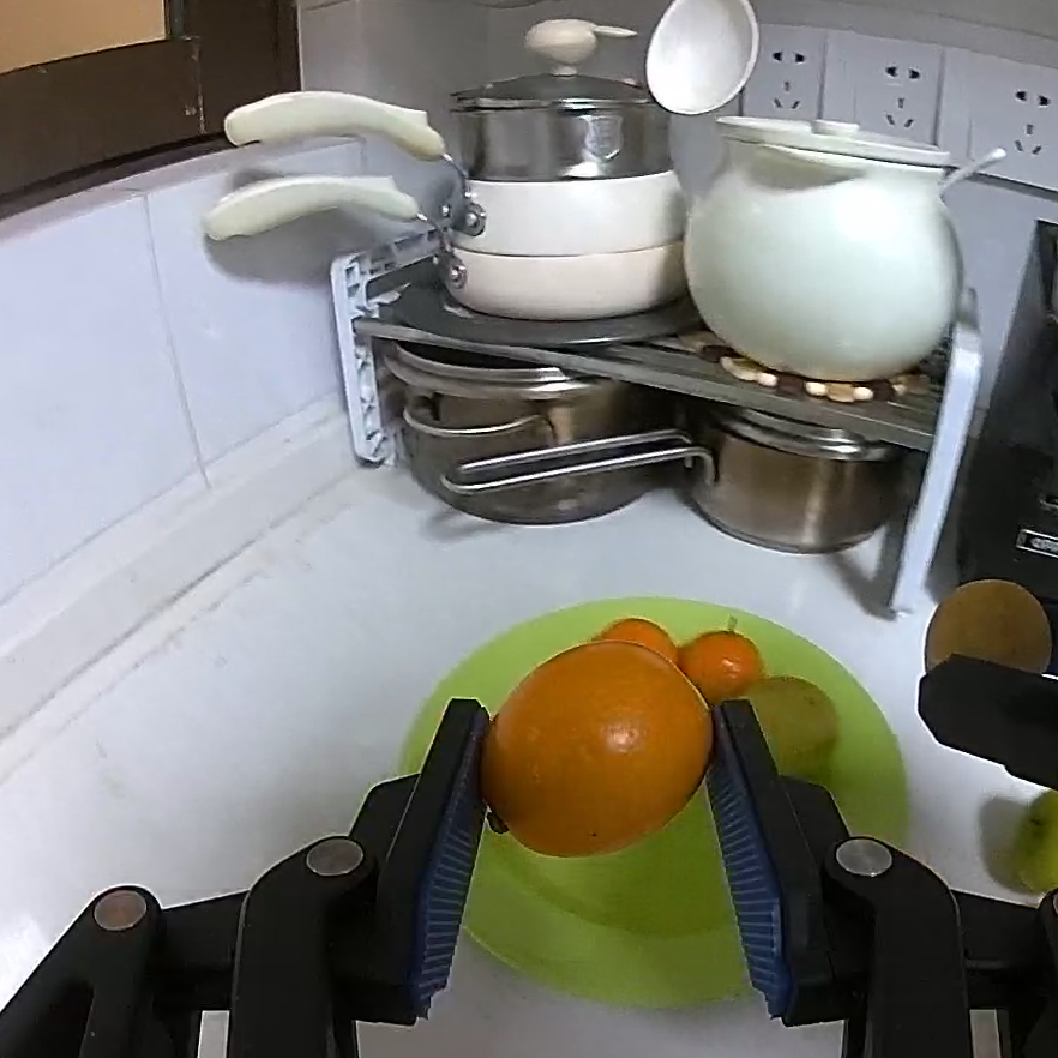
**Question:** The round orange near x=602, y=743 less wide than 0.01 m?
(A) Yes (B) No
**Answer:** B

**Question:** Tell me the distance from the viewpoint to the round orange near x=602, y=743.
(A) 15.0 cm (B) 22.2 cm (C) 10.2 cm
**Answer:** C

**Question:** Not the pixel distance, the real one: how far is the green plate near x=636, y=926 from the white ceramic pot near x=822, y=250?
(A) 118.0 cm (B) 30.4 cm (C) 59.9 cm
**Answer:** B

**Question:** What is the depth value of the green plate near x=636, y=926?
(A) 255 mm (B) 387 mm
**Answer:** A

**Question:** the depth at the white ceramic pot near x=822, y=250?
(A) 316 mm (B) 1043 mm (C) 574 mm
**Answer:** A

